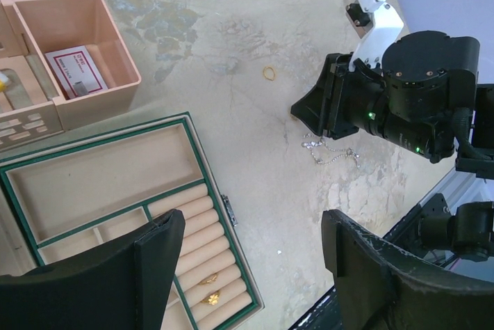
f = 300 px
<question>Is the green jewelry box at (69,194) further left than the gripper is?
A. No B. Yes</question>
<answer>B. Yes</answer>
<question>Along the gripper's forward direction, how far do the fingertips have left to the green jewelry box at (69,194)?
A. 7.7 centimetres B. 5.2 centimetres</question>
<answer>A. 7.7 centimetres</answer>
